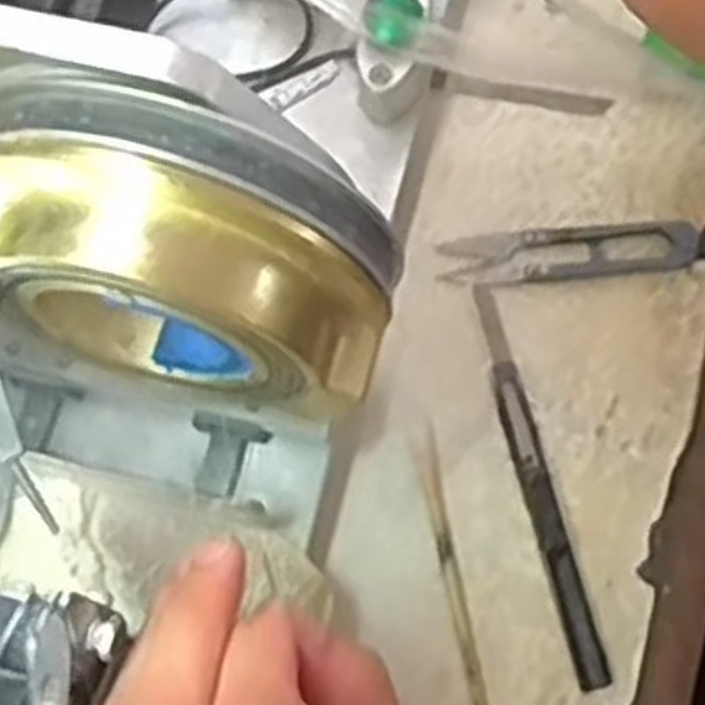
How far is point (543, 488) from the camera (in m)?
0.45
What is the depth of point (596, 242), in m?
0.47
